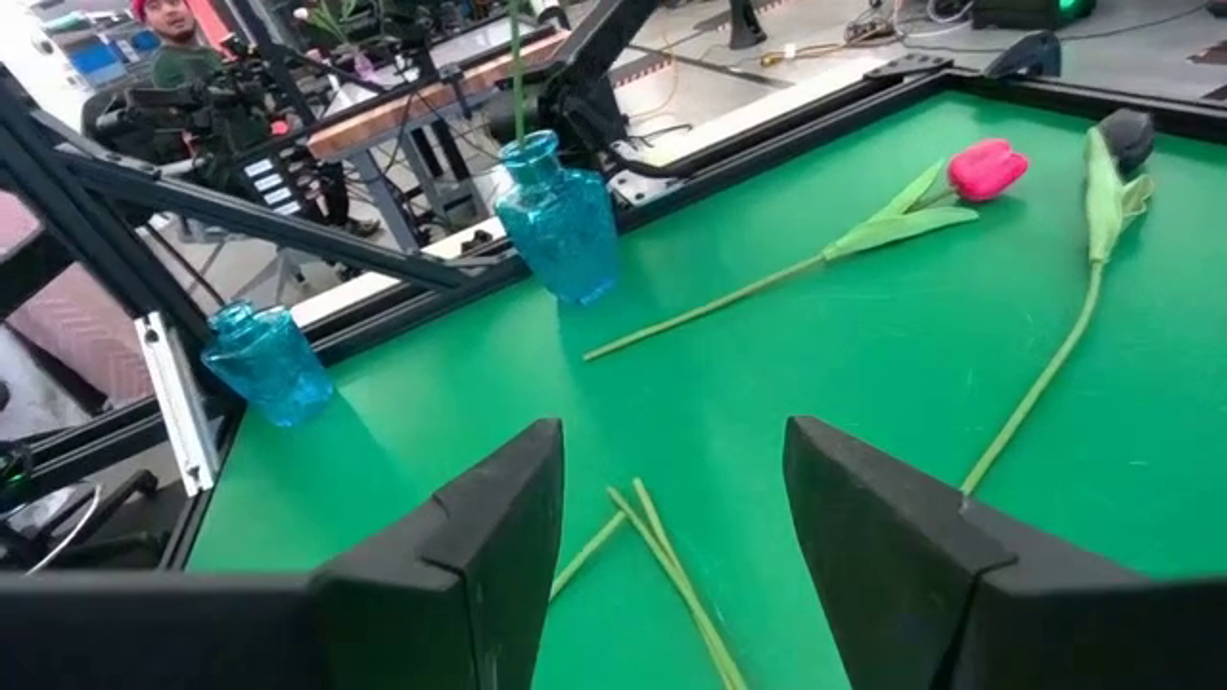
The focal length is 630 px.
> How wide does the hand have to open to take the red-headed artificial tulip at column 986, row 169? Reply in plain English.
I'd estimate 4.5 cm.
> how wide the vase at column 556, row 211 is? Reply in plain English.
I'd say 7.9 cm.
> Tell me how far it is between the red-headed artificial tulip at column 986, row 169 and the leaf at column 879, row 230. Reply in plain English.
About 8.1 cm.
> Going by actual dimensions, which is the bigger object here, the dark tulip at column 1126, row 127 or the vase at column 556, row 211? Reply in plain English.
The vase comes out bigger.
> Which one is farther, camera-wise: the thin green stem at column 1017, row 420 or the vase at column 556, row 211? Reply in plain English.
The vase.
